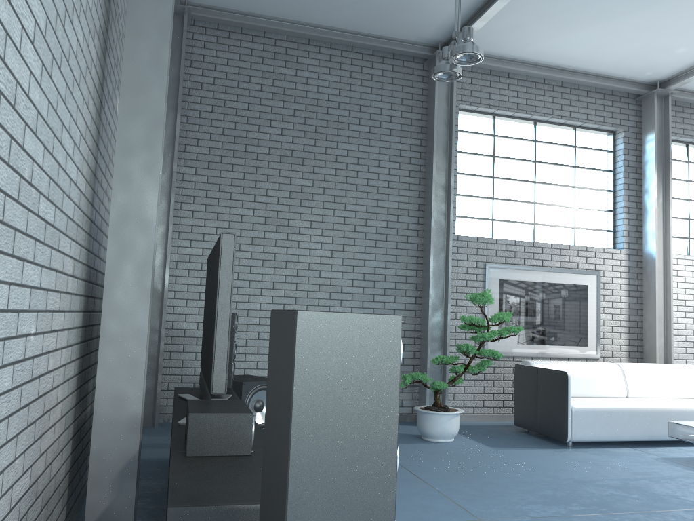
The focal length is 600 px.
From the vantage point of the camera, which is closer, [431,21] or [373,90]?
[431,21]

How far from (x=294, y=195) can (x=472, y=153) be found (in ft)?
7.25

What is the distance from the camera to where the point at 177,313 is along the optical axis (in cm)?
575

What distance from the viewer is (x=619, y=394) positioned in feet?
19.8

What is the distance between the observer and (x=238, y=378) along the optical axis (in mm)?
5417

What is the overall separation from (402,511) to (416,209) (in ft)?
12.4

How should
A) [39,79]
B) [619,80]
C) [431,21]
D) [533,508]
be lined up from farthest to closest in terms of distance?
[619,80] > [431,21] > [533,508] > [39,79]

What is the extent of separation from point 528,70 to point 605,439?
13.1 feet

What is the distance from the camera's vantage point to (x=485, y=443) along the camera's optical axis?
17.4ft

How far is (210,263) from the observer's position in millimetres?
3634

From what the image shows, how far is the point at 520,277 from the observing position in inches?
266

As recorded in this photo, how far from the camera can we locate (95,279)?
312 centimetres

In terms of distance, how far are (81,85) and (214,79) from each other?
383 centimetres

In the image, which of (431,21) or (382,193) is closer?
(431,21)

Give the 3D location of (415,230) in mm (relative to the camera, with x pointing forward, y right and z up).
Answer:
(6478, 734, 318)

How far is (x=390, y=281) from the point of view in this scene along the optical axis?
6.35 metres

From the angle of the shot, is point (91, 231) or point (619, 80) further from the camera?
point (619, 80)

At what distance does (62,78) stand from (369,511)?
5.57 feet

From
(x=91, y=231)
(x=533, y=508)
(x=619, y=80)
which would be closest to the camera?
(x=91, y=231)

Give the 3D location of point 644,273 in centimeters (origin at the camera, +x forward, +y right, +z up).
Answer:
(708, 351, -15)

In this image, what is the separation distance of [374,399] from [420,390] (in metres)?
5.11

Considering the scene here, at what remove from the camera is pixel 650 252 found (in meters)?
7.01

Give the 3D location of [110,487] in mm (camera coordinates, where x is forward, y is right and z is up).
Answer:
(2620, -1032, -988)
